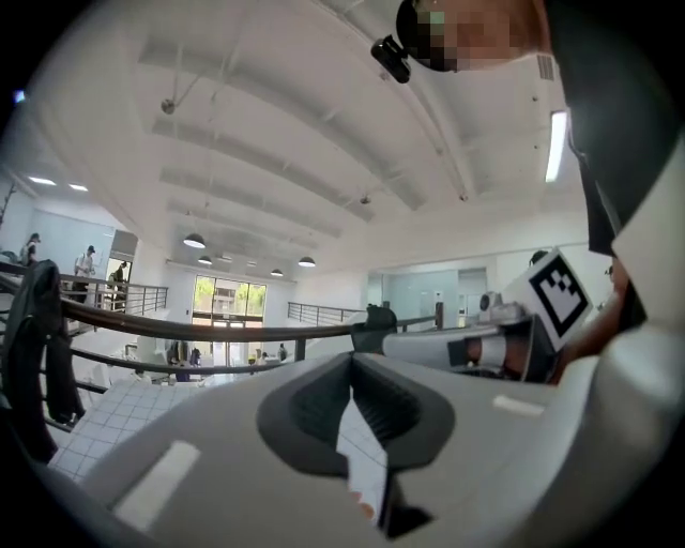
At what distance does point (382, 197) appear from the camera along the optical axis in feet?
11.83

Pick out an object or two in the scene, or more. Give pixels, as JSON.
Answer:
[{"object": "table", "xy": [96, 427]}]

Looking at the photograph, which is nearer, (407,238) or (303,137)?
(303,137)

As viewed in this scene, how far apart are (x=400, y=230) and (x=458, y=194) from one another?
1.66 metres

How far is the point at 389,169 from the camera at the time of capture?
2.74 metres

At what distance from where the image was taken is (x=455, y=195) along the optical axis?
3018 mm

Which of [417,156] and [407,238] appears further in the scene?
[407,238]

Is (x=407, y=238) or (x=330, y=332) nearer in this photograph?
(x=330, y=332)

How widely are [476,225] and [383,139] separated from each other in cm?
246.2

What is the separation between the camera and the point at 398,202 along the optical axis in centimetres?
370.1

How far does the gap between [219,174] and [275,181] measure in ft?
4.34

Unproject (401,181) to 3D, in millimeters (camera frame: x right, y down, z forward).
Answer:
(1158, -1935, 3025)

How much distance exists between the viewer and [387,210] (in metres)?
4.13

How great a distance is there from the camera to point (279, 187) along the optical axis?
3384mm

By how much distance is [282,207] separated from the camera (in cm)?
422.2

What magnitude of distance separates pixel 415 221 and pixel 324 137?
2829mm

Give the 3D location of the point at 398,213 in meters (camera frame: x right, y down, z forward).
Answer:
(1.422, -1.643, 4.154)

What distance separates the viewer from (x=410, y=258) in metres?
3.75
